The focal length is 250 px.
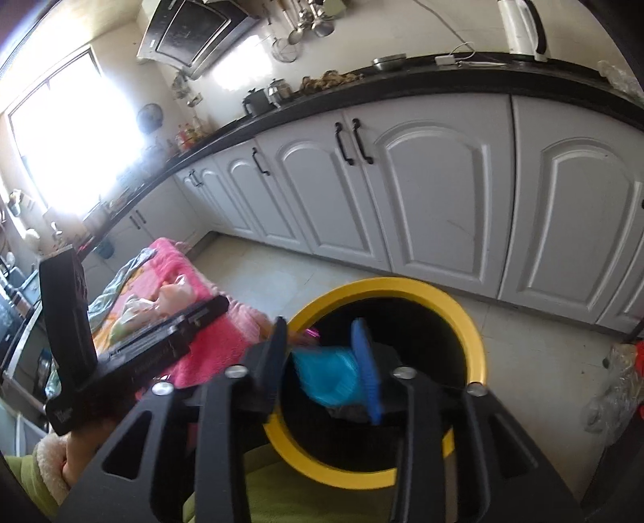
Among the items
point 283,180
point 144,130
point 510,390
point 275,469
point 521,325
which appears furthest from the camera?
point 144,130

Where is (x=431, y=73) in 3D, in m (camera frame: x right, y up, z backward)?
(0.204, 0.351, -0.316)

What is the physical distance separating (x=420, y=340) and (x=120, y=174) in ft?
8.303

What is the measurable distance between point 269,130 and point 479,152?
2.045 feet

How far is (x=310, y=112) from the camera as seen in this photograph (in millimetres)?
559

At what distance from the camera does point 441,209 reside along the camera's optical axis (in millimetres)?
564

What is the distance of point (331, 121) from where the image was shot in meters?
0.562

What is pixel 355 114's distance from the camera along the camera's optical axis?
507 mm

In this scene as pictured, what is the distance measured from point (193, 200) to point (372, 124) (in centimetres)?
160.3

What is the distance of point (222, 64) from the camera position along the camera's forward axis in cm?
118.6

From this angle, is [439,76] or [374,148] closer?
[439,76]

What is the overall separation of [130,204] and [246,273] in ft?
3.547

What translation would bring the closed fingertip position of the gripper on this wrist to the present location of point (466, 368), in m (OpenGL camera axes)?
(0.159, -0.078, -0.089)

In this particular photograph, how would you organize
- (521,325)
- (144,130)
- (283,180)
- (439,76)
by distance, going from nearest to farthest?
1. (439,76)
2. (521,325)
3. (283,180)
4. (144,130)

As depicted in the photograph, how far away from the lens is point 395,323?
0.363 meters

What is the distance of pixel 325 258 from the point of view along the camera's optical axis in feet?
3.877

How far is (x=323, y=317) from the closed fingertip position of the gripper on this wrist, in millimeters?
231

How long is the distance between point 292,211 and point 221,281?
0.796 metres

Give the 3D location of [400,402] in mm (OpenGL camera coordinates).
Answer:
(27, -46, -70)

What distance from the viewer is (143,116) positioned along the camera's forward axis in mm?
1576

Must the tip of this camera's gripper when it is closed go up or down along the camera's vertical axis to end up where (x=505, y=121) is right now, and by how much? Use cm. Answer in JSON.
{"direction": "up", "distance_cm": 30.4}

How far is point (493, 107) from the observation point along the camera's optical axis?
0.301 metres

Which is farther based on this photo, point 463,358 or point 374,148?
point 374,148

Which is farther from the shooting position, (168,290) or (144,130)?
(144,130)

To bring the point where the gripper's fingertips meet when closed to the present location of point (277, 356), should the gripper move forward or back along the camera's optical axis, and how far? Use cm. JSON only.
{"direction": "back", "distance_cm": 3.2}

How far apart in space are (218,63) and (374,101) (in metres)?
1.535

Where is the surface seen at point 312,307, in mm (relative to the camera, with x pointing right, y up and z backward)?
(-11, -63, -356)
